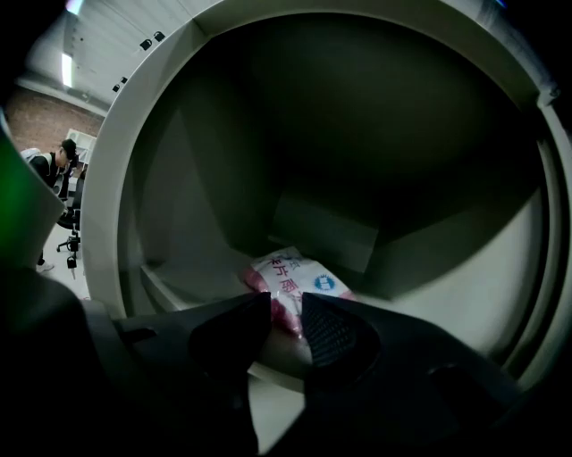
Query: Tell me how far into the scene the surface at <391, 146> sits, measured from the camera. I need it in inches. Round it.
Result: 5 in
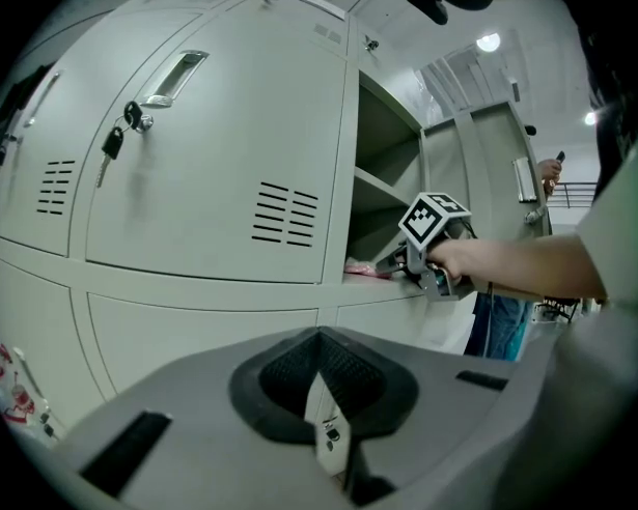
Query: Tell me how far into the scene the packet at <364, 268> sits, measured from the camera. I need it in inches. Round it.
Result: 14 in
